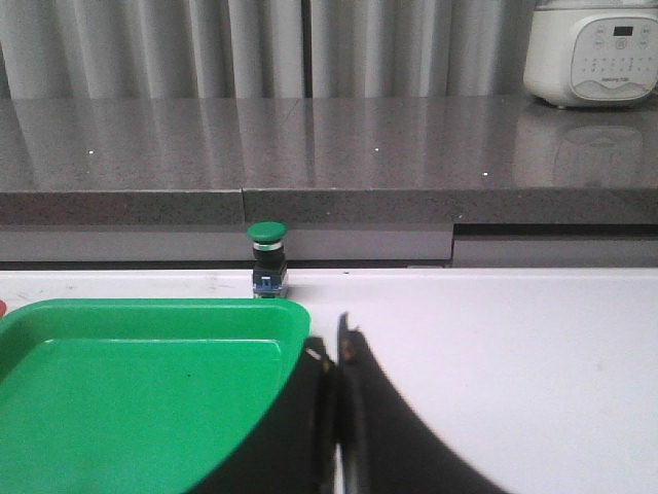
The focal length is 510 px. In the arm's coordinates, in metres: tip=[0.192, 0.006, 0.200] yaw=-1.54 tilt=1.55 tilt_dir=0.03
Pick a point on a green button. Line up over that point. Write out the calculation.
Green button: pixel (268, 258)
Going straight down, the gripper lands: below the picture
Offset right in the picture ≈ -0.068 m
Offset up in the picture ≈ 0.338 m
Picture right, in the arm's axes = (cos(yaw), sin(yaw)) = (cos(-1.54), sin(-1.54)) = (0.031, -1.000)
Picture up, in the arm's axes = (-sin(yaw), cos(yaw)) = (1.000, 0.031)
Move = offset right · picture right + offset up · picture up = -0.068 · (0.031, -1.000) + 0.338 · (1.000, 0.031) = (0.336, 0.078) m
Target = tip + move = (0.192, 0.006) + (0.336, 0.078) = (0.528, 0.084) m
Distance to move = √(0.336² + 0.078²) = 0.345 m
Lined up before moving (within 0.02 m)? 0.345 ≥ 0.02, so no
